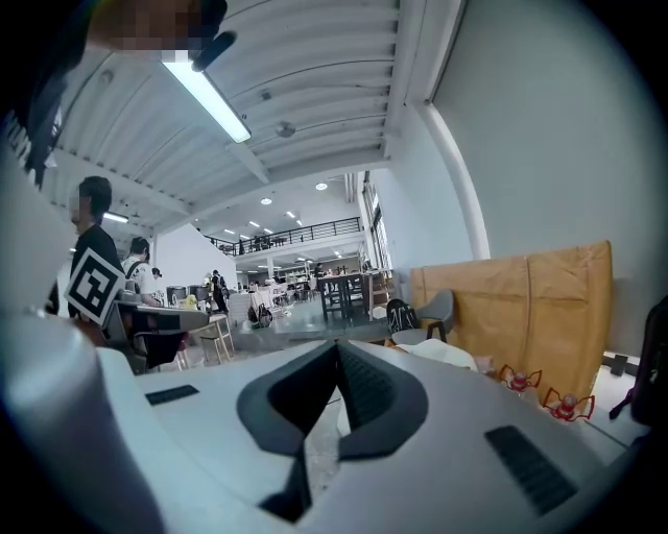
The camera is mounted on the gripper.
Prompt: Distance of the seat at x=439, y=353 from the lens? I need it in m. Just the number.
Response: 0.74

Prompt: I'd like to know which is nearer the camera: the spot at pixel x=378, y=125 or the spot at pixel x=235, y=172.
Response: spot at pixel x=378, y=125

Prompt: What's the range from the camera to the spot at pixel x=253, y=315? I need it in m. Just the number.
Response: 2.63

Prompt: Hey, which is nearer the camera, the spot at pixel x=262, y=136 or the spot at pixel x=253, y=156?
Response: spot at pixel x=262, y=136

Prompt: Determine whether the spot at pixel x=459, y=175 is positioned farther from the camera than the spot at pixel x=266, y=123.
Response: Nope

